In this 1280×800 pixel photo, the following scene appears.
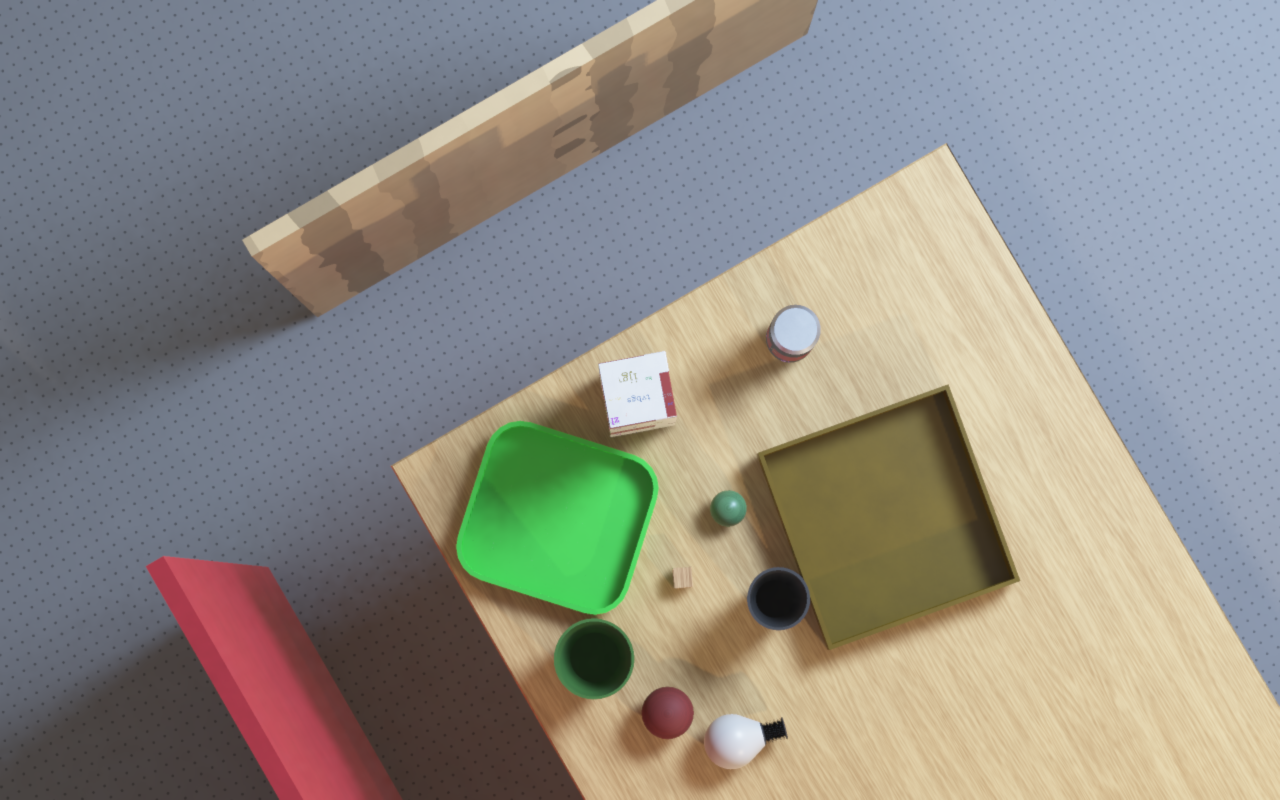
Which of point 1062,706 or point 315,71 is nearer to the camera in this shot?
point 1062,706

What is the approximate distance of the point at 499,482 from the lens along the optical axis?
3.915m

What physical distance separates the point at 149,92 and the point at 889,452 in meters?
1.216

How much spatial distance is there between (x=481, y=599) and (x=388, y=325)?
758 millimetres

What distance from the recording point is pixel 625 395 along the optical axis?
3.732m

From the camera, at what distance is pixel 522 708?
455.8 cm

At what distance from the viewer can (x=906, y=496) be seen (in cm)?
391.5

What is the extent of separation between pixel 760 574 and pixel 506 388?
85.3 centimetres

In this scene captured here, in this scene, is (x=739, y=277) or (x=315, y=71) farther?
(x=315, y=71)

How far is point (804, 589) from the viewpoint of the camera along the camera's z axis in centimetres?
381.4

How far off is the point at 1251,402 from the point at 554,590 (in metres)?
1.123

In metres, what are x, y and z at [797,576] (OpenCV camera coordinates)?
(0.167, 0.187, 3.807)

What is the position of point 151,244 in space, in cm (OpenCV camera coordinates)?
(-62.4, -19.9, 459.0)

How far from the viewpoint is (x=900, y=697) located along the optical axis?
390.6cm

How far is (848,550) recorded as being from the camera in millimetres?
3912

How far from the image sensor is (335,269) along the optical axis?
4243 millimetres
